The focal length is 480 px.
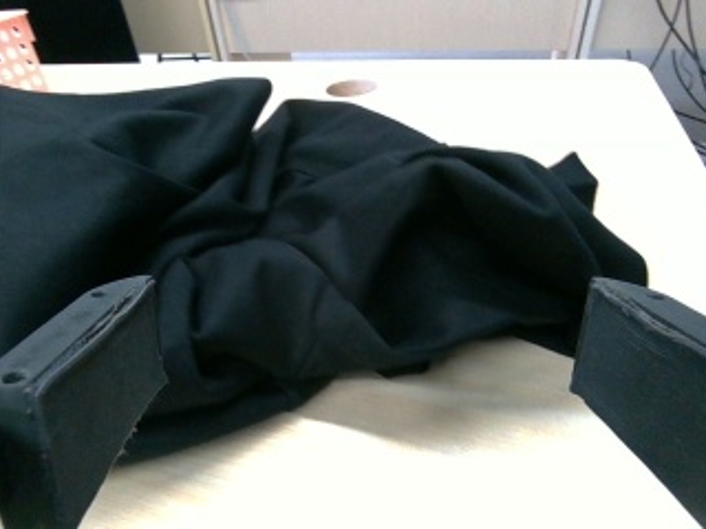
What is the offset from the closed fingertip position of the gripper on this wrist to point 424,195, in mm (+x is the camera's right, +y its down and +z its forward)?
(21, -29, 42)

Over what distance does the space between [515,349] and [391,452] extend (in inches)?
2.76

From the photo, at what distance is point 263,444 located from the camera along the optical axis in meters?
0.175

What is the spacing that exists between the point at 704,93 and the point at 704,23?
0.192 metres

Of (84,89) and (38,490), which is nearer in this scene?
(38,490)

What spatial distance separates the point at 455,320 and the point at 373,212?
0.146 ft

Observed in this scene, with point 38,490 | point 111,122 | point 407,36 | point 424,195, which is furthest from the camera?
point 407,36

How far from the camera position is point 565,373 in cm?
19.4

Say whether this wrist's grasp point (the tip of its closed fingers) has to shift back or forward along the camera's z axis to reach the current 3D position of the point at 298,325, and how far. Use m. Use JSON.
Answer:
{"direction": "forward", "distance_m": 0.049}

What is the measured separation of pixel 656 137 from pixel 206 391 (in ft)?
1.110

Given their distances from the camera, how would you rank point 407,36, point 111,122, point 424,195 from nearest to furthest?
point 424,195 < point 111,122 < point 407,36

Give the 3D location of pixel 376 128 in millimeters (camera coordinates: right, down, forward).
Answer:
(12, -75, 266)

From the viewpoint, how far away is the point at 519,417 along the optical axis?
0.180 meters

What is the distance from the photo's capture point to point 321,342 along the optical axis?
6.31 inches

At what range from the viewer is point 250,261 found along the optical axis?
0.165m

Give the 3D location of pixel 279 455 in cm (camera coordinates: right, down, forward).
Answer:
(-2.7, 6.9, 17.1)

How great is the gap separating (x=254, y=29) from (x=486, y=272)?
1.744m

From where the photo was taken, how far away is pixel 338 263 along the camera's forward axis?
0.166 metres

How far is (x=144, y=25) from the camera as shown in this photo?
174.3cm

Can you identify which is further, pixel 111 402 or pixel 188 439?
pixel 188 439

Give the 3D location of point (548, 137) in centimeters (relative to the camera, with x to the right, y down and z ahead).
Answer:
(13.7, -8.9, 34.6)

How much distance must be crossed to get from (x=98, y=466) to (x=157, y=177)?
140 millimetres

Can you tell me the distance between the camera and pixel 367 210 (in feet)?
0.545

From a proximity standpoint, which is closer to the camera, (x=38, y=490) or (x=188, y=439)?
(x=38, y=490)

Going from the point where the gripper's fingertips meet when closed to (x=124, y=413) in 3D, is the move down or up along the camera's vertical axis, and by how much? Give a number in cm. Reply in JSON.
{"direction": "down", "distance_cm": 1.8}

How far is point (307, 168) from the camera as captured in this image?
0.849 feet

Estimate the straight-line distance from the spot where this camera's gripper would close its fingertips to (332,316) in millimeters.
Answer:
48
